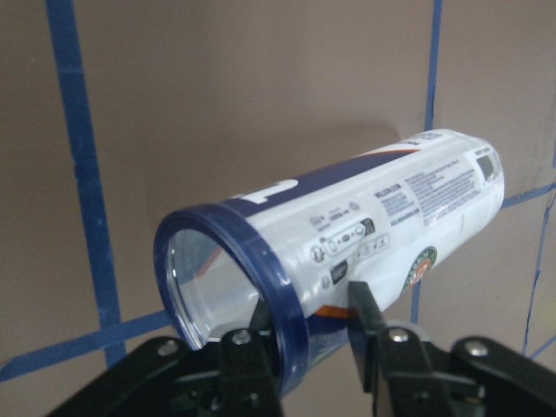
What depth would a depth sensor at the camera report for the spot at pixel x=134, y=335? Use cm. Format: JSON
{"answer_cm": 18.5}

Which of the spot at pixel x=313, y=202 and the spot at pixel x=446, y=334 is at the greater distance from the camera? Format: JSON
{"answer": "spot at pixel x=446, y=334"}

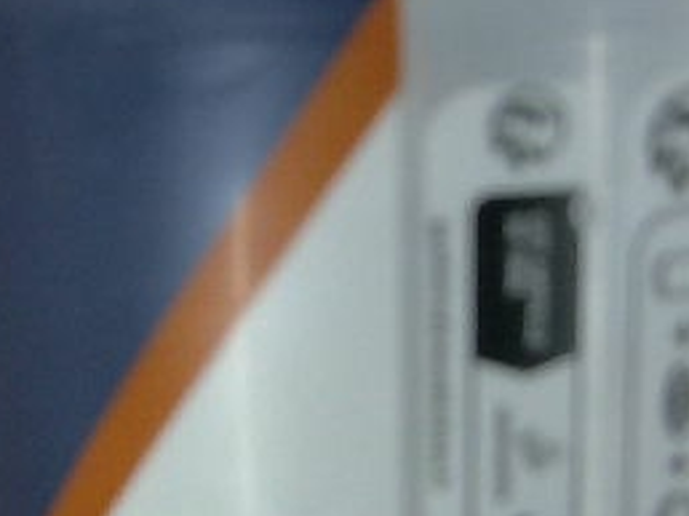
What depth would a depth sensor at the camera report for the spot at pixel x=684, y=143? Use cm. Format: JSON
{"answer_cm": 7.6}

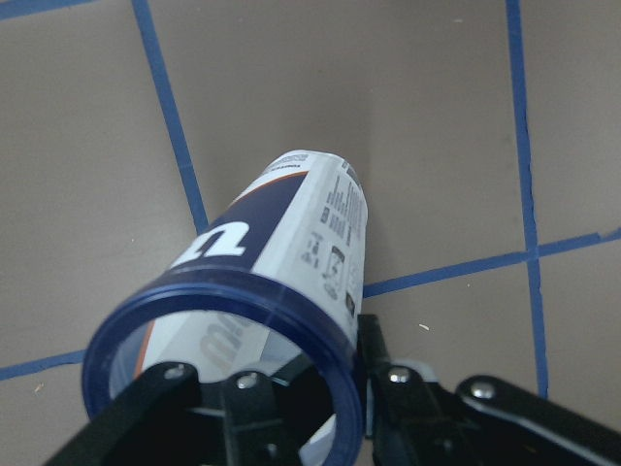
What depth would a depth sensor at the camera report for the spot at pixel x=186, y=251? Use cm. Format: JSON
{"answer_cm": 14.9}

